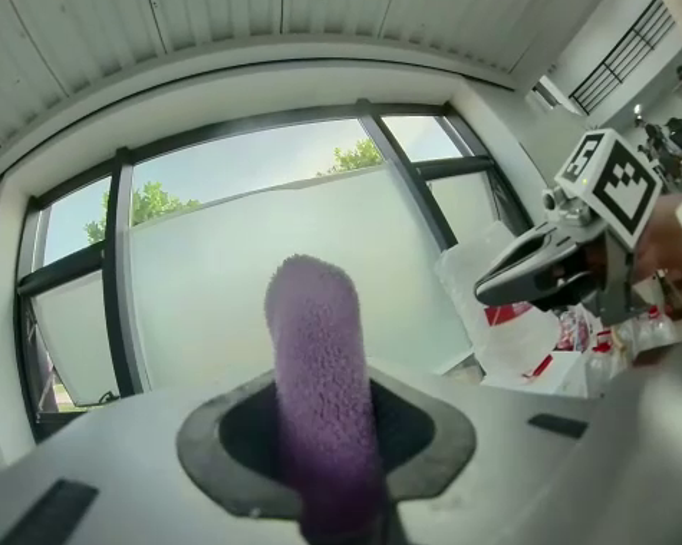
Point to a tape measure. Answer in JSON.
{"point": null}
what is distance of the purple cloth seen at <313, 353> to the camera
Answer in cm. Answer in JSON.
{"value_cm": 7.7}
